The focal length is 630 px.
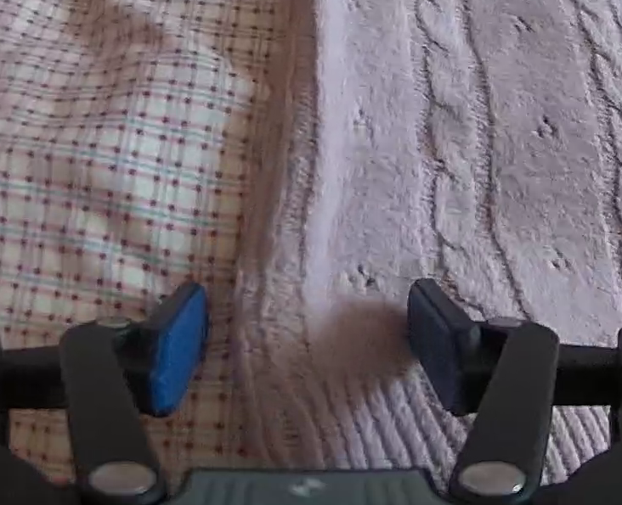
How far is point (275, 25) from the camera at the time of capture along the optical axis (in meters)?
0.208

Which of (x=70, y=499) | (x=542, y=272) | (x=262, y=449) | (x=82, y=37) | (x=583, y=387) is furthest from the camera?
(x=82, y=37)

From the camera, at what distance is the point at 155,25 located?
19.6 cm

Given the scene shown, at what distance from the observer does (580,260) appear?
0.182 metres

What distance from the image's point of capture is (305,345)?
0.518 feet

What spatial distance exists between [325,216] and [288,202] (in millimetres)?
11

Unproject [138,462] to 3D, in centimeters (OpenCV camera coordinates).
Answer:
(-1.9, 2.5, 6.8)

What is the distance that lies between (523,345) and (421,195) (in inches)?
3.70

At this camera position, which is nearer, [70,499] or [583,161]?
[70,499]

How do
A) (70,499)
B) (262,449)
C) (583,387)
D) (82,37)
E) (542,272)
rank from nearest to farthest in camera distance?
1. (70,499)
2. (583,387)
3. (262,449)
4. (542,272)
5. (82,37)

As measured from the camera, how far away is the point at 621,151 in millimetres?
201

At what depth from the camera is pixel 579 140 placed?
0.201 m

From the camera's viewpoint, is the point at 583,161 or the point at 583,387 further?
the point at 583,161

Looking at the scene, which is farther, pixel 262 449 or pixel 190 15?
pixel 190 15

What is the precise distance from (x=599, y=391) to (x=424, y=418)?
0.065 m

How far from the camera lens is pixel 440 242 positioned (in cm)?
17.9

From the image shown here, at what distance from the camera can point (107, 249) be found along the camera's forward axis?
162mm

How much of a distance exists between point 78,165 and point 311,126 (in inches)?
2.71

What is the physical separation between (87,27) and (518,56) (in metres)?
0.160

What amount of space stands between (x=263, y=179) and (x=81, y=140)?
54 millimetres

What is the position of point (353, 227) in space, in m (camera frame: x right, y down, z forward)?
(0.012, -0.007, 0.177)

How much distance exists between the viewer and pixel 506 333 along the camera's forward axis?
0.104m

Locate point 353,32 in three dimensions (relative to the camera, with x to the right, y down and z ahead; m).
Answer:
(0.014, -0.074, 0.204)
